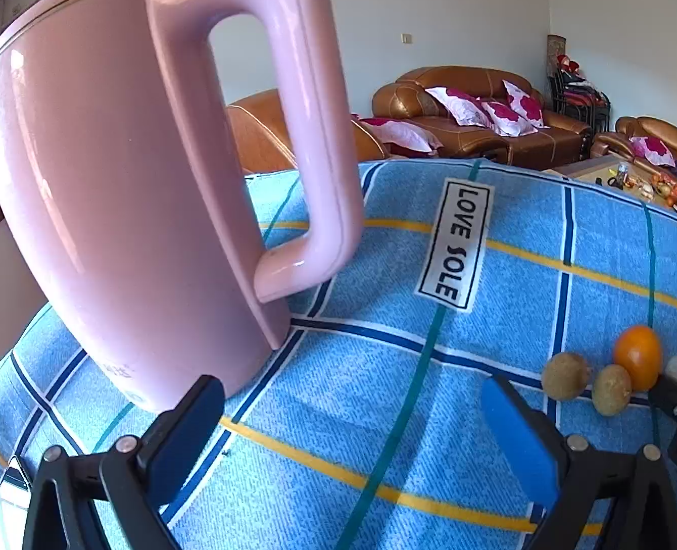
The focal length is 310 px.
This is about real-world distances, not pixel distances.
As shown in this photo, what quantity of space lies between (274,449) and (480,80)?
2.91 m

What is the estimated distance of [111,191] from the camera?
8.6 centimetres

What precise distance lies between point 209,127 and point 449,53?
292.8cm

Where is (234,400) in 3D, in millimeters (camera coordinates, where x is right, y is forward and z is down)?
(-60, 158, 70)

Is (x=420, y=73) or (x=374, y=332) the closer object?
(x=374, y=332)

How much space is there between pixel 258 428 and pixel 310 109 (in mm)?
144

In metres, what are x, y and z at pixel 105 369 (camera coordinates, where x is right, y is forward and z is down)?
(-0.127, 0.127, 0.049)

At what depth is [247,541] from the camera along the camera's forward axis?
90 millimetres

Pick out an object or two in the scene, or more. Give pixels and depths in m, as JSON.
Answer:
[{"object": "pink kettle", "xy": [123, 207], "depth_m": 0.092}]

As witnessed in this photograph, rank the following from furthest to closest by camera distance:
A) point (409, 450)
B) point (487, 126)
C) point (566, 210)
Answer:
1. point (487, 126)
2. point (566, 210)
3. point (409, 450)

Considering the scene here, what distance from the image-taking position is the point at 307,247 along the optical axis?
13.9 centimetres

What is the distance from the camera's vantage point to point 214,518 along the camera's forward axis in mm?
99

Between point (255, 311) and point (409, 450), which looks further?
point (255, 311)

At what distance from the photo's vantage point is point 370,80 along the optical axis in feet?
6.55

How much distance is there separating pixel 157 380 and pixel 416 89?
2.32 m

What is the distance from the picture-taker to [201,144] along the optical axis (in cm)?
10.7

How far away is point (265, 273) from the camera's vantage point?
15.0 cm

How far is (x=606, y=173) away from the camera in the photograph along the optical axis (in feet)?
3.70
